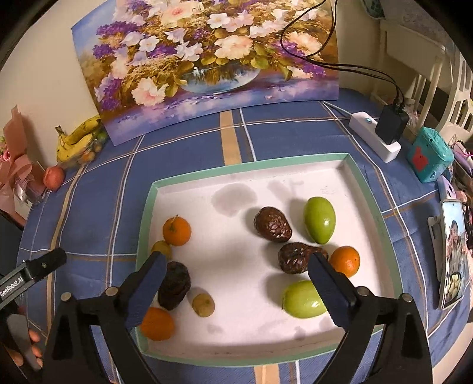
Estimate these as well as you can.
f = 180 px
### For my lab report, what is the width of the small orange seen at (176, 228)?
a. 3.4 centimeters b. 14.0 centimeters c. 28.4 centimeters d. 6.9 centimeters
a

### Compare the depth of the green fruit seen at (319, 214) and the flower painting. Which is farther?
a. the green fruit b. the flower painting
b

